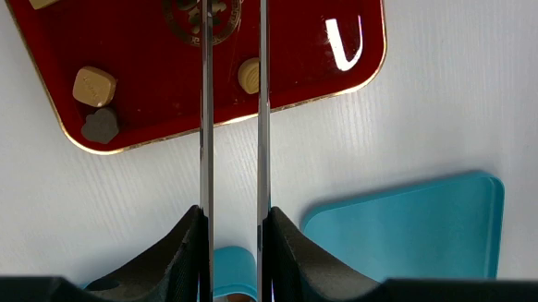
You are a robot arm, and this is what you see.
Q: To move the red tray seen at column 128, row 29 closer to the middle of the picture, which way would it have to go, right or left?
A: right
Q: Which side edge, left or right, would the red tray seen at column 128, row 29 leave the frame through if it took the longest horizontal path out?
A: right
